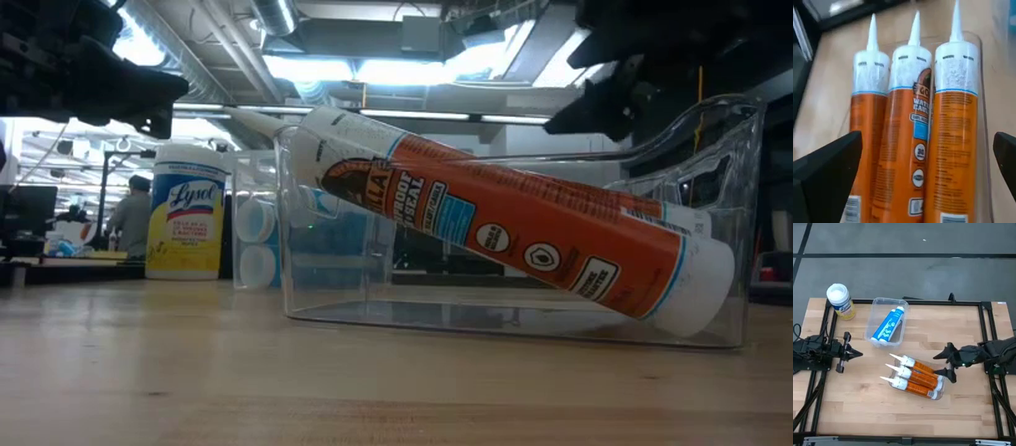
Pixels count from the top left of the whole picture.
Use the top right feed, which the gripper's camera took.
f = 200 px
> Forward gap along the tool axis between gripper tips and the tubes located at x=917, y=124? Tell me briefly.
8.8 centimetres or so.
> sideways offset the tubes located at x=917, y=124 vs gripper
Tell me briefly.
0.4 centimetres to the left, roughly.
